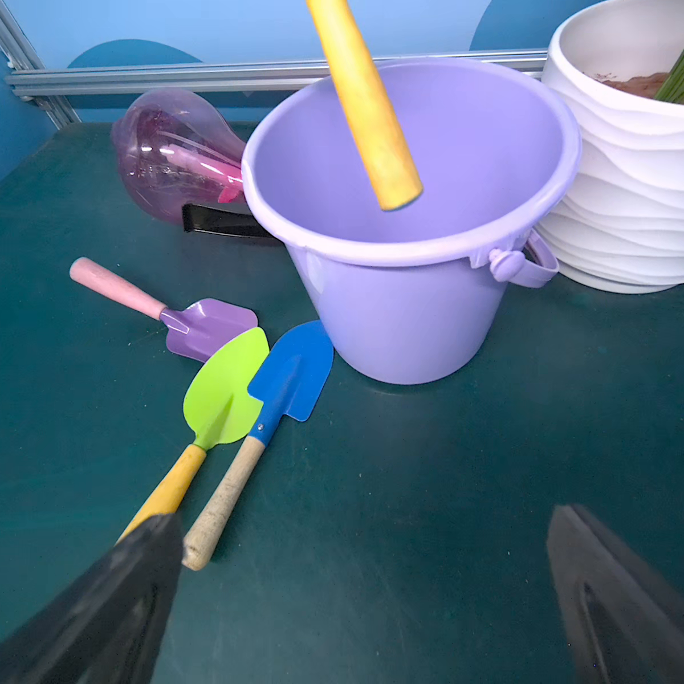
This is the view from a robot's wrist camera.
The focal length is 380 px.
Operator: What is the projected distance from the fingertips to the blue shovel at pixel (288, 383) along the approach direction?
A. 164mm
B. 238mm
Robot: B. 238mm
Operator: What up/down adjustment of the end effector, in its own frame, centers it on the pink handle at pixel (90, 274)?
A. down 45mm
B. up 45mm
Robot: A. down 45mm
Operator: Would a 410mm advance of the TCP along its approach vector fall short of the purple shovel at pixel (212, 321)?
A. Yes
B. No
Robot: B. No
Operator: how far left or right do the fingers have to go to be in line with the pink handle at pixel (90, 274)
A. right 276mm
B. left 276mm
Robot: B. left 276mm
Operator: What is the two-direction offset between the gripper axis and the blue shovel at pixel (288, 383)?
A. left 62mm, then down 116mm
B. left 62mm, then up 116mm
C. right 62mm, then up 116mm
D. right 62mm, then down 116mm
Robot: A. left 62mm, then down 116mm
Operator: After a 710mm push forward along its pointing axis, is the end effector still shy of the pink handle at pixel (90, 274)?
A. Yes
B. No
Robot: B. No
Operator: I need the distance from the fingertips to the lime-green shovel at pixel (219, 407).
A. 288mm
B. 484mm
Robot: A. 288mm
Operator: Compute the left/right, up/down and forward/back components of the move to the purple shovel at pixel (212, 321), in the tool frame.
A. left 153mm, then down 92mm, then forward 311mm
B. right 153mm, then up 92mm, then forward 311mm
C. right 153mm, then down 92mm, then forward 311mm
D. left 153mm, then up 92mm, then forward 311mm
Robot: A. left 153mm, then down 92mm, then forward 311mm
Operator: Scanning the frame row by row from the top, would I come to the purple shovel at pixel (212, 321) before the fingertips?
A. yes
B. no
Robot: A. yes
